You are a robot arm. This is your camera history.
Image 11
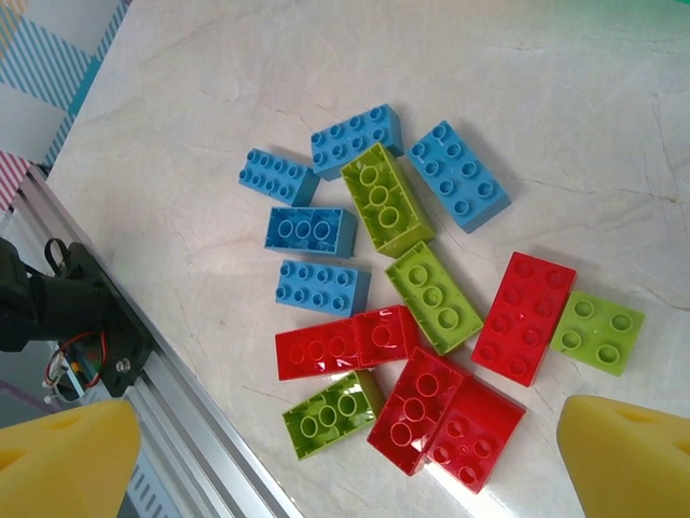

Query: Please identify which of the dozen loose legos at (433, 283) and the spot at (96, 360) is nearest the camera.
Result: dozen loose legos at (433, 283)
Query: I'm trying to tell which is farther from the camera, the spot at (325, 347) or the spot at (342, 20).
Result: spot at (342, 20)
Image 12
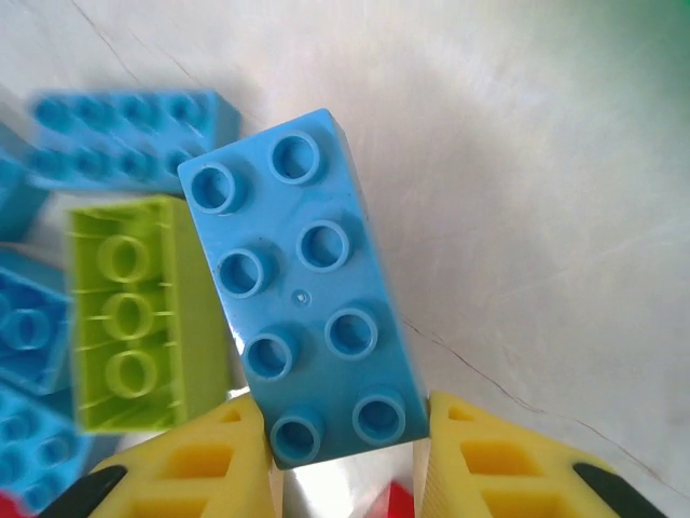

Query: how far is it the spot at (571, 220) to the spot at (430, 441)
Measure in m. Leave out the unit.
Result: 0.090
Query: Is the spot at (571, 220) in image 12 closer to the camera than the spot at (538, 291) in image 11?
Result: yes
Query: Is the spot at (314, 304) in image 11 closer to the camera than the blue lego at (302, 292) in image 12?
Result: no
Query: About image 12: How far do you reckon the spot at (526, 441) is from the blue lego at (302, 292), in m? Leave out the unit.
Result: 0.046
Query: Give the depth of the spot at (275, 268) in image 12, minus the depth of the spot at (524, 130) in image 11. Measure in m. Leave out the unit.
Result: -0.173
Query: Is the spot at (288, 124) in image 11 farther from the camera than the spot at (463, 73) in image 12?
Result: yes
